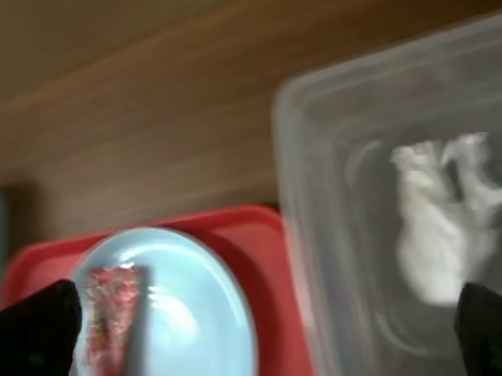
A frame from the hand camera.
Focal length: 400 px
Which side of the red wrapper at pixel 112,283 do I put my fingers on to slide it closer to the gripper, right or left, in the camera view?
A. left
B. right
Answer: A. left
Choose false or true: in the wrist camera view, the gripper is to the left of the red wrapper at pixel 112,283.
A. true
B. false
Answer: B. false
